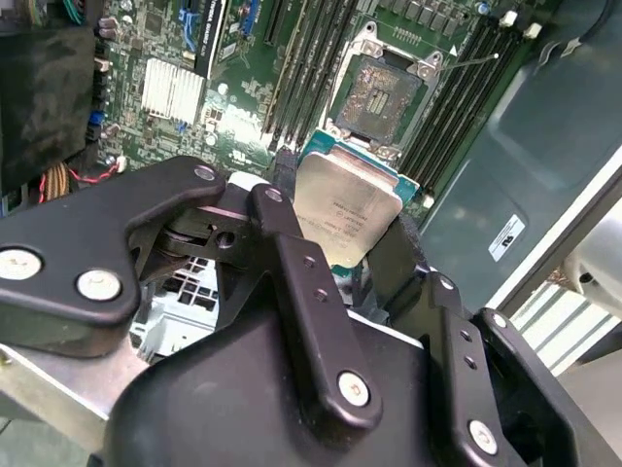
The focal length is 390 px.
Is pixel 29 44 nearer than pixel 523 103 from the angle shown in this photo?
Yes

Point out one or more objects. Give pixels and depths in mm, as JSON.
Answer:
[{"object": "cpu", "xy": [345, 203], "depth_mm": 143}]

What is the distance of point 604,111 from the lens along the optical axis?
206 mm

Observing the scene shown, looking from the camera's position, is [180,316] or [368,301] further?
[368,301]

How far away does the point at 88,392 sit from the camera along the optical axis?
5.6 cm

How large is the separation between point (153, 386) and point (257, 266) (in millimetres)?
43

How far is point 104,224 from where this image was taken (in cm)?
7.1

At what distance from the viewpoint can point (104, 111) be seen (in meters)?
0.327

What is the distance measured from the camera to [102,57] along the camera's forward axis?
303 millimetres

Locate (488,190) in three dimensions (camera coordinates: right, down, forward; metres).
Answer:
(0.133, -0.031, 0.286)

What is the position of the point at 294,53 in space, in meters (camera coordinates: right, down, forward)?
(-0.011, -0.136, 0.294)

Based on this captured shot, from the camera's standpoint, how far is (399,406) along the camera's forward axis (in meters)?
0.072

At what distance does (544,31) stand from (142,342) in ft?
1.252

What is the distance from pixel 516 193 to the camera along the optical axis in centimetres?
25.5

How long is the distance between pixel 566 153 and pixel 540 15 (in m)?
0.124

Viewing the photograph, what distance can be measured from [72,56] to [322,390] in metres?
0.290

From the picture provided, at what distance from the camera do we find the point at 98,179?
0.332m

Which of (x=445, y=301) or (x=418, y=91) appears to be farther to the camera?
(x=418, y=91)
